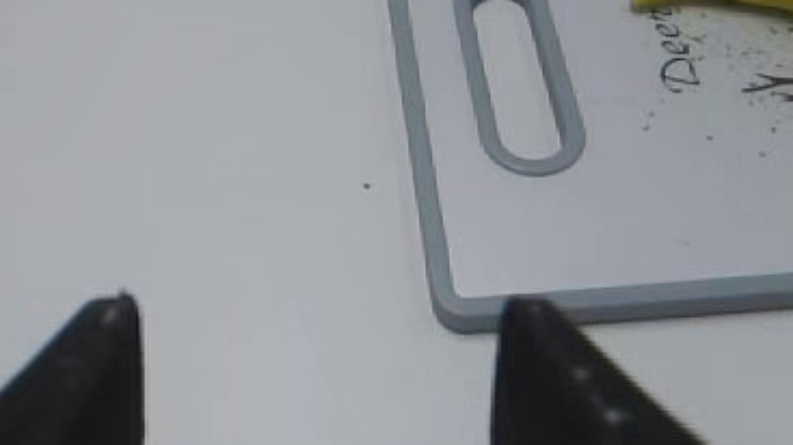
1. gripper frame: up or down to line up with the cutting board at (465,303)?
Down
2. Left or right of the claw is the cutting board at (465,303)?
Right
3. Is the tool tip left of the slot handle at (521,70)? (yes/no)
Yes
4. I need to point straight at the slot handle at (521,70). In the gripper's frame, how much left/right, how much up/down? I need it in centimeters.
Right 8.9 centimeters, then down 7.0 centimeters
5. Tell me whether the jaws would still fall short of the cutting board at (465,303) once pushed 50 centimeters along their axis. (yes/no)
No
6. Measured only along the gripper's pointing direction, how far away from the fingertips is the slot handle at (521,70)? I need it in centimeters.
Approx. 31.4 centimeters
